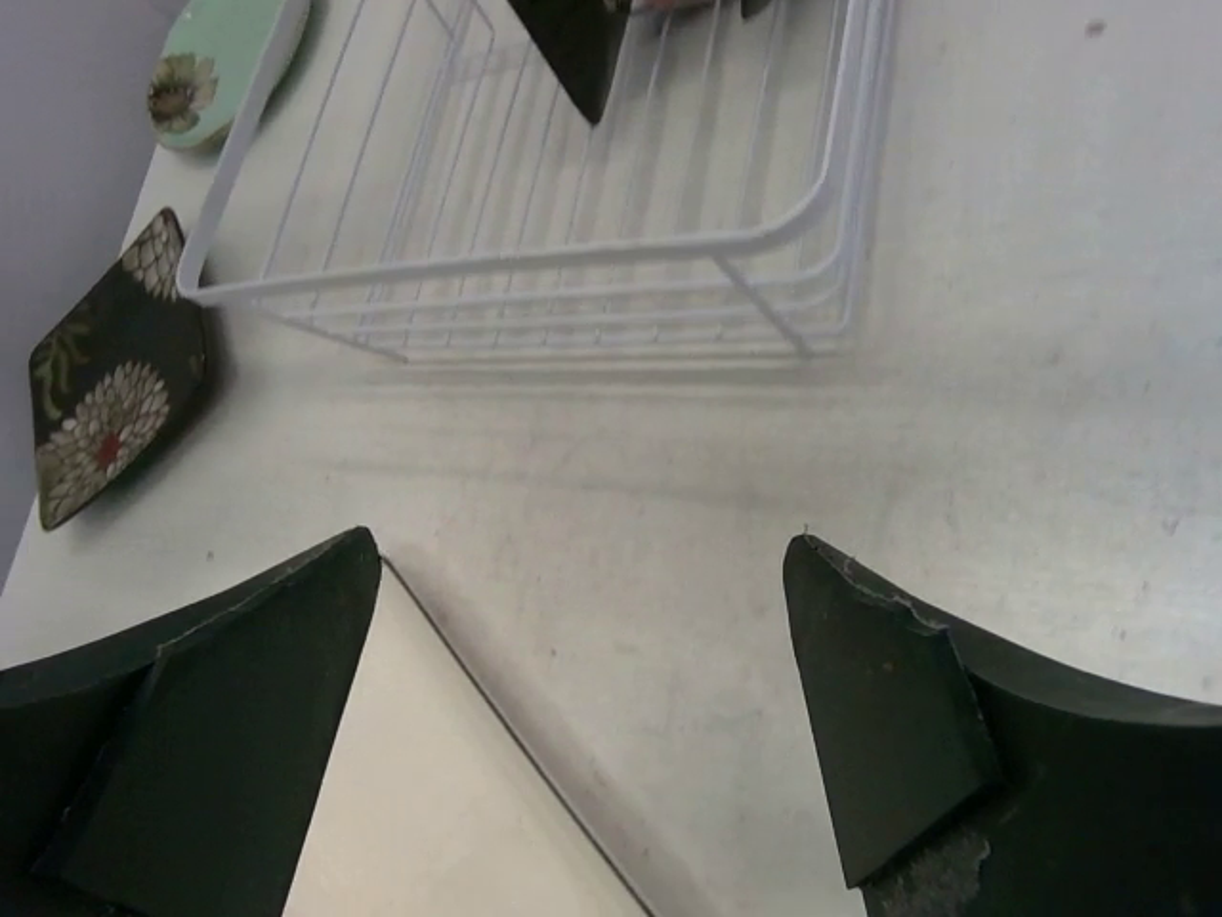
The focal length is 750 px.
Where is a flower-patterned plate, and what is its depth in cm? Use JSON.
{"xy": [121, 367], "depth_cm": 56.9}
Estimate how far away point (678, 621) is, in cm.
31.0
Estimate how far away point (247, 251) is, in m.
0.541
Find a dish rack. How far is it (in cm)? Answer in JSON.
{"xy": [426, 201], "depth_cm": 45.8}
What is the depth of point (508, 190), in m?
0.425
